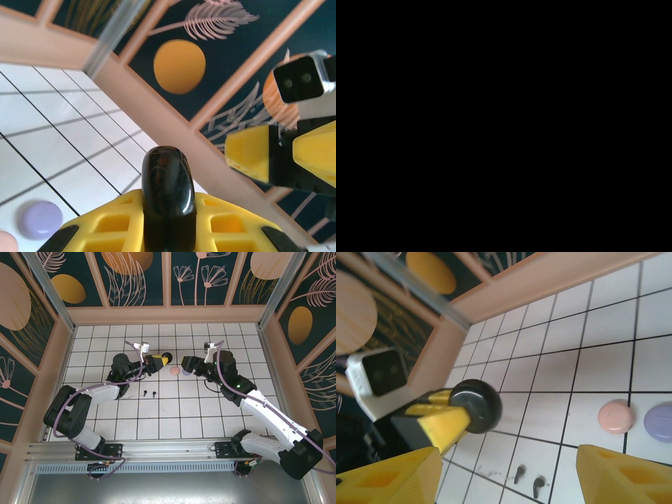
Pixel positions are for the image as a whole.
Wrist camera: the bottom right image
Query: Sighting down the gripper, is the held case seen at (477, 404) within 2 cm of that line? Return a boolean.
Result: false
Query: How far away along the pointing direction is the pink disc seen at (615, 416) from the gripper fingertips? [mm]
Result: roughly 182 mm
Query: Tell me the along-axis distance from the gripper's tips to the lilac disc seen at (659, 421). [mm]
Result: roughly 149 mm
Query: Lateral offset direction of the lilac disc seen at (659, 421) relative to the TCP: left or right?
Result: right
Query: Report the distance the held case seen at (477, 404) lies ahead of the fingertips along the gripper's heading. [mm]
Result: roughly 72 mm
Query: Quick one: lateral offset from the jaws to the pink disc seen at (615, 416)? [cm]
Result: right: 16.4 cm
